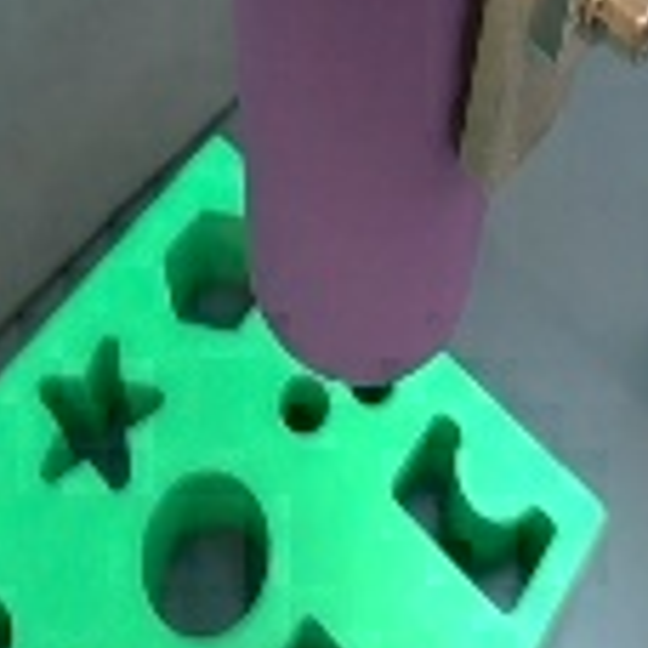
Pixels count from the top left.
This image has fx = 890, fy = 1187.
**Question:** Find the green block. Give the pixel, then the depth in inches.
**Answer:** (207,559), 16 in

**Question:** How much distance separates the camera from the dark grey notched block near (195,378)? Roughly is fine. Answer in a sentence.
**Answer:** I can't answer that: there isn't a dark grey notched block in the photo.

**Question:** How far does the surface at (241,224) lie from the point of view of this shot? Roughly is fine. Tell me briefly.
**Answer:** 17 in from the camera.

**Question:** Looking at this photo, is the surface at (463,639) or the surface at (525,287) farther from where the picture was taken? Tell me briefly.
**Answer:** I think the surface at (525,287).

